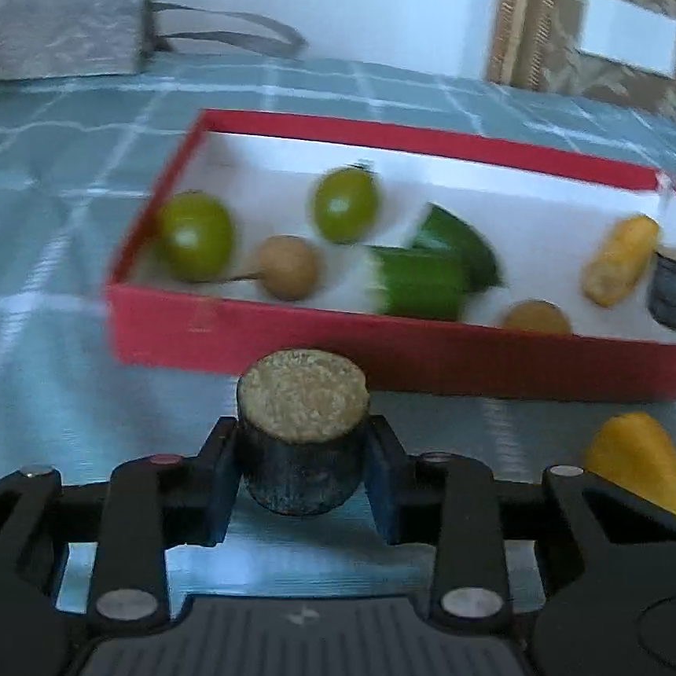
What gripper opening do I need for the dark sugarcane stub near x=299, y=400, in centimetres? ~2.9 cm.
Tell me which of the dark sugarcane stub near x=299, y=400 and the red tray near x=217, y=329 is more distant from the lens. The red tray.
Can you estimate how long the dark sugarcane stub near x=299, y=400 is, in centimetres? ~4.2 cm.
